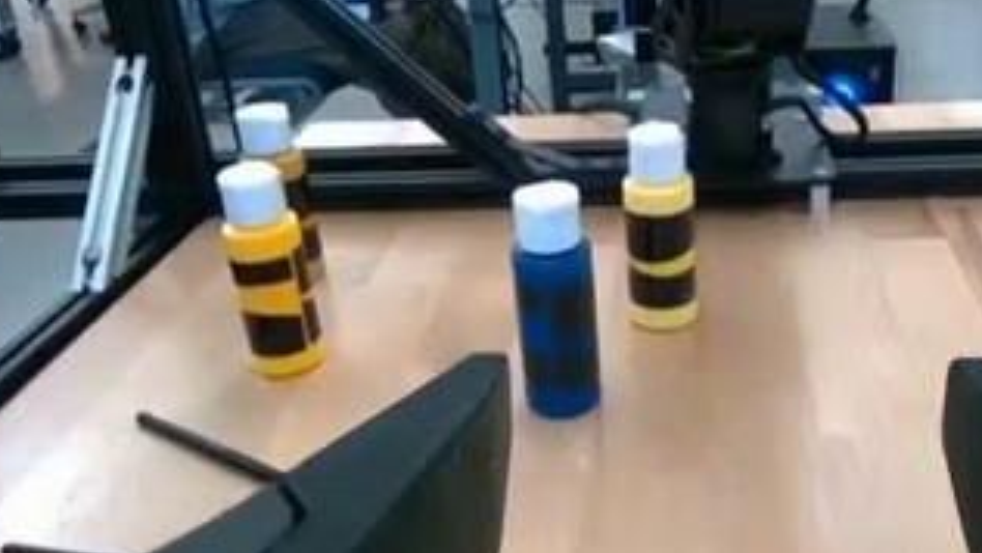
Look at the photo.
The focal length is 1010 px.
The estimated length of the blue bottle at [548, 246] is 102 mm.
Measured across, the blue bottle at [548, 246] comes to 33 mm.
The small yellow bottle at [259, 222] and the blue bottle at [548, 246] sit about 141 mm from each other.
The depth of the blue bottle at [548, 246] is 409 mm.
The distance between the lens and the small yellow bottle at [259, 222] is 453 mm.
